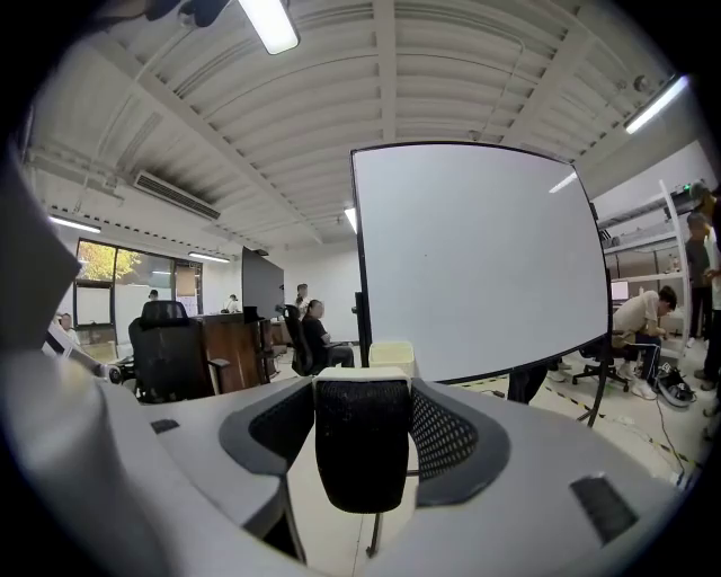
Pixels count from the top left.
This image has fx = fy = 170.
Prompt: When you look at this picture and think about how far things are from the camera, which would you say is nearer, the spot at pixel (288, 193) or the spot at pixel (364, 216)?
Response: spot at pixel (364, 216)

Prompt: Of the spot at pixel (287, 213) and the spot at pixel (251, 302), which lies nearer to the camera?
Response: spot at pixel (251, 302)

Prompt: camera to the spot at pixel (421, 160) distance pls
Use centimetres. Round it. Just the number.
Response: 54

Prompt: Which one is farther, camera-wise: the spot at pixel (470, 319) or the spot at pixel (207, 238)?
Response: spot at pixel (207, 238)

